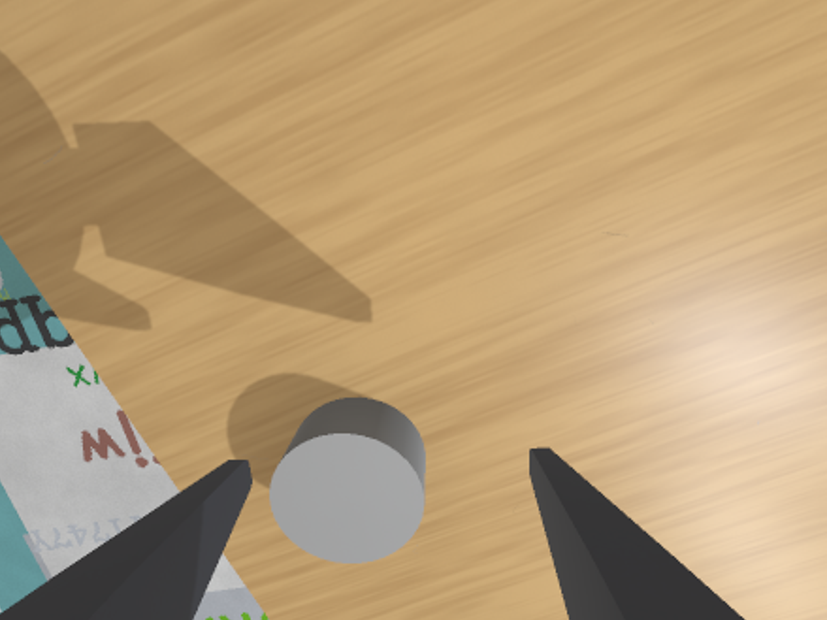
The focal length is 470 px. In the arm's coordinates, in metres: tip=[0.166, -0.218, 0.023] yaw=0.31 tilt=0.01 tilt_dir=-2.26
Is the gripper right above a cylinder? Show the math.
Cylinder: at (351, 481)
Where the gripper would land: (403, 374)
Error right in the picture ≈ -0.017 m
Error up in the picture ≈ -0.025 m
Picture right, in the arm's axes = (cos(yaw), sin(yaw)) = (cos(0.31), sin(0.31)) = (0.952, 0.305)
Picture up, in the arm's axes = (-sin(yaw), cos(yaw)) = (-0.305, 0.952)
Move = error right · picture right + error up · picture up = -0.017 · (0.952, 0.305) + (-0.025) · (-0.305, 0.952) = (-0.009, -0.029) m
Goal = tip + move = (0.166, -0.218) + (-0.009, -0.029) = (0.157, -0.247) m
Length of the move = √((-0.009)² + (-0.029)²) = 0.030 m
Lined up (within 0.02 m)? 0.030 ≥ 0.02, so no
